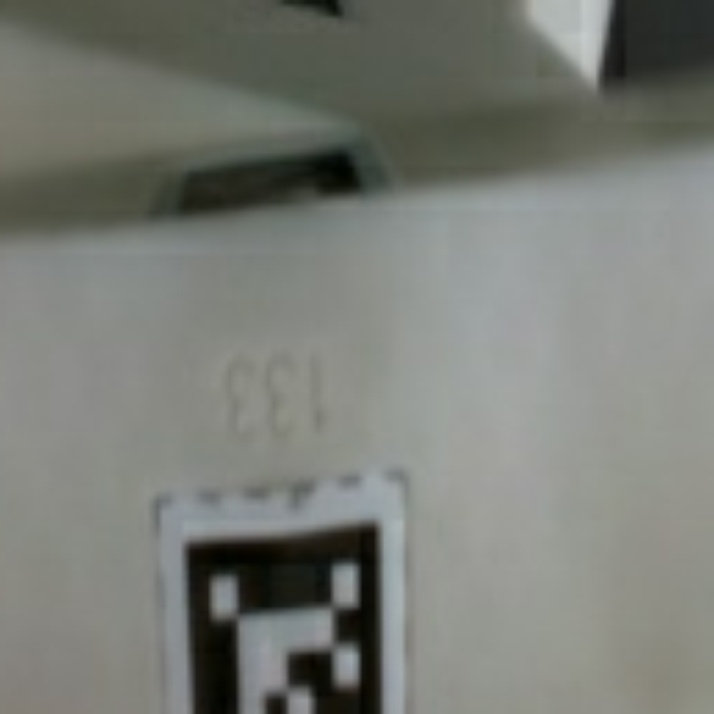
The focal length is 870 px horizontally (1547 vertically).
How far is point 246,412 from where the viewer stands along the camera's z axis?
0.083 meters

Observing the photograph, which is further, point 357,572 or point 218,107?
point 218,107

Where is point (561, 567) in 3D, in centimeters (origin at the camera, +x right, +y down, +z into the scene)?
(1.9, 1.1, 8.6)

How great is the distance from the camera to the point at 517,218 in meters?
0.081

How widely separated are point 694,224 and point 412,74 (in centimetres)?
6.7

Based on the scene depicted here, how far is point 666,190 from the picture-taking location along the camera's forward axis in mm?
81

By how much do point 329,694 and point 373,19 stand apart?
0.097 metres

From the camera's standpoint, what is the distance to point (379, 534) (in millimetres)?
85

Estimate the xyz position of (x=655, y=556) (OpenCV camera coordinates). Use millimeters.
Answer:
(28, 11, 86)

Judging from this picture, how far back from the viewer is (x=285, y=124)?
10.8cm

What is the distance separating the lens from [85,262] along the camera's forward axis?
0.255 feet

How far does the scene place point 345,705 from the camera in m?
0.088

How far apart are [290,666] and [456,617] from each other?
0.054ft

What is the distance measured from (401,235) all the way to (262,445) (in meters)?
0.017

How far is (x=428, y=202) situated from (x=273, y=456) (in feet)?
0.066

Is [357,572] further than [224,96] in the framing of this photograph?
No

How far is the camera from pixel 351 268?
0.081 m

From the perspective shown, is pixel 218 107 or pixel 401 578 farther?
pixel 218 107

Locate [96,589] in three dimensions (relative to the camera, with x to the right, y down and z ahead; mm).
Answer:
(-25, 13, 83)

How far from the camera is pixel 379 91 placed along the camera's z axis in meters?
0.127
